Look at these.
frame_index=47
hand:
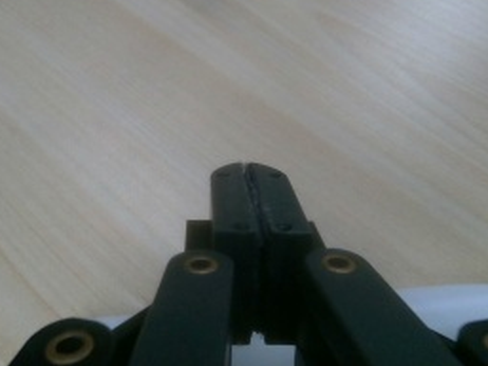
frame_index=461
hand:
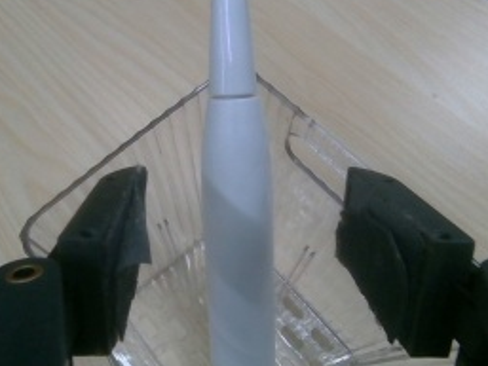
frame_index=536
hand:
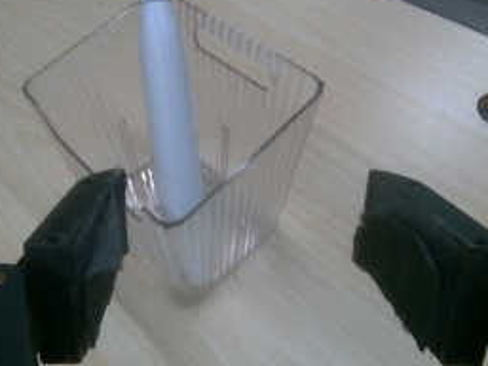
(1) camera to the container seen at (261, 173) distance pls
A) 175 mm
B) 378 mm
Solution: A
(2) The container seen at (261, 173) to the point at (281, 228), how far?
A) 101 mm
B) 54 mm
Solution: A
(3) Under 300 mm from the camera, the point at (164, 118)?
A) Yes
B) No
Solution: A
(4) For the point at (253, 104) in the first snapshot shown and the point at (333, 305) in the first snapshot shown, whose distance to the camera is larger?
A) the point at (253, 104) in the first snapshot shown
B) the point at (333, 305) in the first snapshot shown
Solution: A
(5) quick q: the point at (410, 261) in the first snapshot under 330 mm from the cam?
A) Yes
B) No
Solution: A
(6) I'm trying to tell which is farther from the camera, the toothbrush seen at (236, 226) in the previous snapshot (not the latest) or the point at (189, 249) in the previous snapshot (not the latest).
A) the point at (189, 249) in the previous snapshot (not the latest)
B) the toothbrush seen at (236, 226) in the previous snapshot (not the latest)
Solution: A
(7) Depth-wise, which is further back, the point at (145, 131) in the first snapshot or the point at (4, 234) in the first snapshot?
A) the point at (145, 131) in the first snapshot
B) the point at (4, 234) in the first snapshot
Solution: A
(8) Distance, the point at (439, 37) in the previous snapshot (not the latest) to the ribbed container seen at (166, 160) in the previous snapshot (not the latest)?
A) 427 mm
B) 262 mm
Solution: B
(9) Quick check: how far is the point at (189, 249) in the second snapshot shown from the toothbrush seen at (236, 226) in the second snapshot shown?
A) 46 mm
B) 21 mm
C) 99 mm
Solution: C
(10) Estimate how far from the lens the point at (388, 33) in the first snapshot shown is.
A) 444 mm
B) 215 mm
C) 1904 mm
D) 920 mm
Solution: B
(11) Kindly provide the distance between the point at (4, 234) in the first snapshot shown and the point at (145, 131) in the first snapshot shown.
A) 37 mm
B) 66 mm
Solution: B
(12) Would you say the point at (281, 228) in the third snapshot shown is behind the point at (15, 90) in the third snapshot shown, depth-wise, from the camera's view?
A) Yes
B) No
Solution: B
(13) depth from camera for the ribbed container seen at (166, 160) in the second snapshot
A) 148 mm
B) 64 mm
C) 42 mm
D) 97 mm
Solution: A
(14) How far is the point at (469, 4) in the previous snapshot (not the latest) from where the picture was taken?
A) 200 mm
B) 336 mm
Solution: B
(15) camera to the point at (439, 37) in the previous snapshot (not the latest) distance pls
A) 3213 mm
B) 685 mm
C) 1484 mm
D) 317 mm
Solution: D
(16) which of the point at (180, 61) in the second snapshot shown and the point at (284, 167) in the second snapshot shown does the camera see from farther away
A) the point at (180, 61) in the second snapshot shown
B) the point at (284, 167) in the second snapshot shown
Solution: A
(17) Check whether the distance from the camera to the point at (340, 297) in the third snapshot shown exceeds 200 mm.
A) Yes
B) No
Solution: A
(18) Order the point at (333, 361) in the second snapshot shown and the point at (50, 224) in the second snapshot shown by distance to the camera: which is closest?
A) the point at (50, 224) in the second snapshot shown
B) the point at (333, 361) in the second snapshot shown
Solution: A
